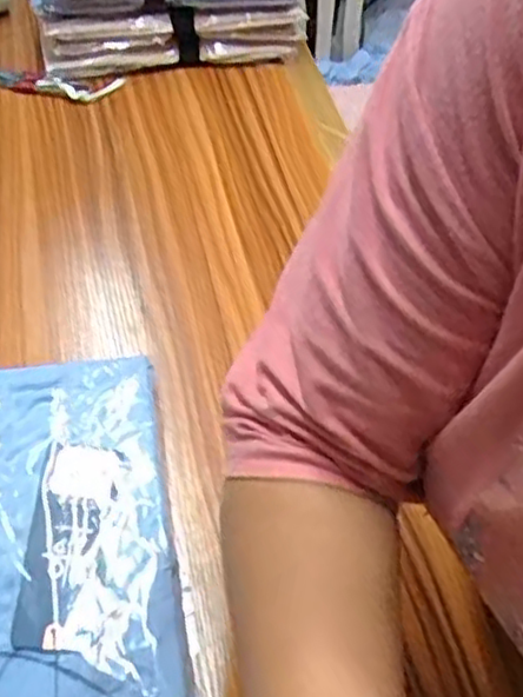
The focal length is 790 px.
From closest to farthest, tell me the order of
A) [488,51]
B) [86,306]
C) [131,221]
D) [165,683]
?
1. [488,51]
2. [165,683]
3. [86,306]
4. [131,221]

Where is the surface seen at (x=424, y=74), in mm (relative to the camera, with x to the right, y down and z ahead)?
(50, -85, 241)

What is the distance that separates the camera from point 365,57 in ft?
4.507

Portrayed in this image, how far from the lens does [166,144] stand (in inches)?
28.96

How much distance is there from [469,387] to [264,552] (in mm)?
97

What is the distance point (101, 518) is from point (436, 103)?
0.325 metres

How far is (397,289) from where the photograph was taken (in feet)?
0.886

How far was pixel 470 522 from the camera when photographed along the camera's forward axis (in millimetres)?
295

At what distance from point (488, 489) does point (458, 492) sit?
0.056 feet

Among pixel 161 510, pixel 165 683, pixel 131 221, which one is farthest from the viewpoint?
pixel 131 221

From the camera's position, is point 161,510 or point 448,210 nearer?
point 448,210

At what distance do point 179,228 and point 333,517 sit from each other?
41.8 centimetres

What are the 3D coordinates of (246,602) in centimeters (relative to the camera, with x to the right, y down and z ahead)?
(-0.6, 9.2, 29.3)

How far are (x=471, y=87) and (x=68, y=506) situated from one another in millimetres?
343

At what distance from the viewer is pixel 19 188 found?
2.216 ft

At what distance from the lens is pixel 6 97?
725 mm

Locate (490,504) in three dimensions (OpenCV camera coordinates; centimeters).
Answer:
(7.9, 5.4, 28.1)

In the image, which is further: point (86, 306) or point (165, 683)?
point (86, 306)

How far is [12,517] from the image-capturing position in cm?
46.2

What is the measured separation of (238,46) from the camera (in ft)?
2.579

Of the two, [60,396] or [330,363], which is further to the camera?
[60,396]

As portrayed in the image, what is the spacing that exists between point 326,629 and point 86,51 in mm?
648

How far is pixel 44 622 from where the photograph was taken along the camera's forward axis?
1.423 ft
